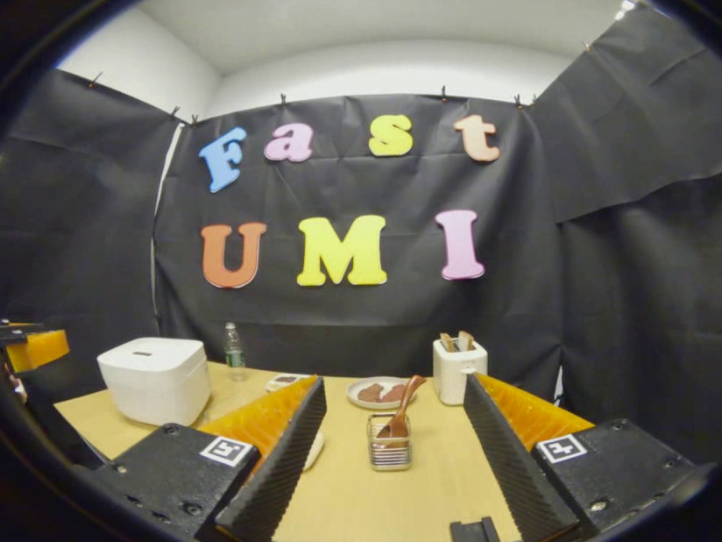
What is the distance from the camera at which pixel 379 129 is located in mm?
1132

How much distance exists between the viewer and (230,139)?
1.130 metres

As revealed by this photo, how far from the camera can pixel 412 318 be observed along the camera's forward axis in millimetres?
1053

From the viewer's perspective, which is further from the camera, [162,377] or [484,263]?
[484,263]

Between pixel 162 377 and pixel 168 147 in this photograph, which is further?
pixel 168 147

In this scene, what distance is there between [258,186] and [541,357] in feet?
4.843

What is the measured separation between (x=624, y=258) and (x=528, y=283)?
1.406 feet

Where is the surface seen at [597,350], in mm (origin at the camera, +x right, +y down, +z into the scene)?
(814, 323, 685)

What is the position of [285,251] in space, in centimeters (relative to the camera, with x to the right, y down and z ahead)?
(-31.8, -9.2, 114.7)

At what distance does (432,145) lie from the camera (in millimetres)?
1103

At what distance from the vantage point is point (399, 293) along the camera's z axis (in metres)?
1.071

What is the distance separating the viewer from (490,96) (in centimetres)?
108.9

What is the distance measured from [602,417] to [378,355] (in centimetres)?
92.9

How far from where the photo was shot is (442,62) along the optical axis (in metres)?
1.178

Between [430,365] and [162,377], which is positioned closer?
[162,377]

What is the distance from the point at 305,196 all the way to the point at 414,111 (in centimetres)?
69.1

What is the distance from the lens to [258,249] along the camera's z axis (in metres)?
1.145
